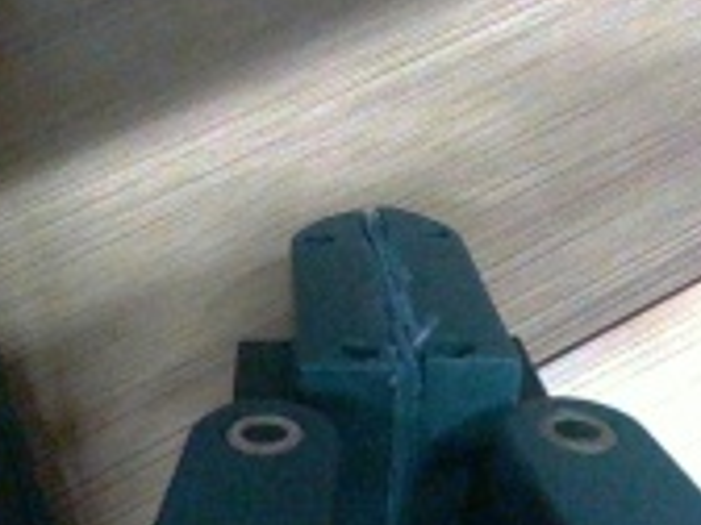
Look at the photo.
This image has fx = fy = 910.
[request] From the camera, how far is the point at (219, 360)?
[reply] Its depth is about 11.3 centimeters.
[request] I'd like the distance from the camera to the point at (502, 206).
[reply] Its depth is about 12.2 centimeters.
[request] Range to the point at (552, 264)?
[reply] Approximately 11.8 centimeters.
